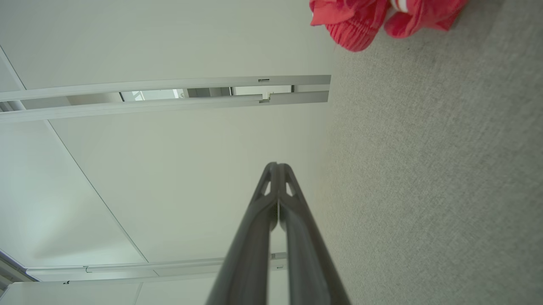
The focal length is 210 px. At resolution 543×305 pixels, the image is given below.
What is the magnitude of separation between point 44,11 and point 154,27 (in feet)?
0.98

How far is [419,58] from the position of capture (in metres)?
0.16

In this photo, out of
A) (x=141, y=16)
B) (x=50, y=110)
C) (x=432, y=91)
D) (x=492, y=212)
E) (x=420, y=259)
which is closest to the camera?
(x=492, y=212)

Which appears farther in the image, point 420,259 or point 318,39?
point 318,39

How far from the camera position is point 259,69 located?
65.3 centimetres

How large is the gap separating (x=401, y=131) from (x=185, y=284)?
149.0 centimetres

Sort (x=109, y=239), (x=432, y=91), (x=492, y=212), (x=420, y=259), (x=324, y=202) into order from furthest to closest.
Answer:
1. (x=109, y=239)
2. (x=324, y=202)
3. (x=420, y=259)
4. (x=432, y=91)
5. (x=492, y=212)

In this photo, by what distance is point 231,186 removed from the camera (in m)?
0.93

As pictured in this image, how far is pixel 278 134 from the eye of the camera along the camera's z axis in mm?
799

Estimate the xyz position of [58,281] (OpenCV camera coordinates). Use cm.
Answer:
(-144.7, 88.8, 133.1)

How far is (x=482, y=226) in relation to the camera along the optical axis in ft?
0.39

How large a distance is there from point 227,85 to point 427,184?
627 mm

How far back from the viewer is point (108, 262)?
123.6 cm

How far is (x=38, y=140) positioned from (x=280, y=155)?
914 millimetres

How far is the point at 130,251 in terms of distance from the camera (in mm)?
1176

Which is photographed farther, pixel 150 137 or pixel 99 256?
pixel 99 256

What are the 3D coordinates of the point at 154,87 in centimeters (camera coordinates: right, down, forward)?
(-36.6, -20.3, 65.1)

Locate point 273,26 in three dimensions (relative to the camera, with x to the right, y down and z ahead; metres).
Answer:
(0.006, -0.355, 0.586)

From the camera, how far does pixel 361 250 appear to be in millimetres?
270

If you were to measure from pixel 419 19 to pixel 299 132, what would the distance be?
27.36 inches

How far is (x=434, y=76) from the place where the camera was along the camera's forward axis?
5.76 inches

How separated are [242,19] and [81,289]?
1848mm

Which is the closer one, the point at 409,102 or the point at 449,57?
the point at 449,57
